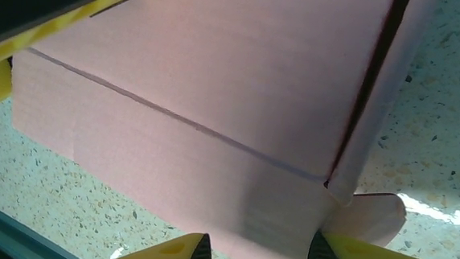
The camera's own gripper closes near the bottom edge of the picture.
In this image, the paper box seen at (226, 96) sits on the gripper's left.
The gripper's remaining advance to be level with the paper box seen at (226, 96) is 1.6cm.
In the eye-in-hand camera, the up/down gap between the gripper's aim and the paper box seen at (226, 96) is 4.2cm up.
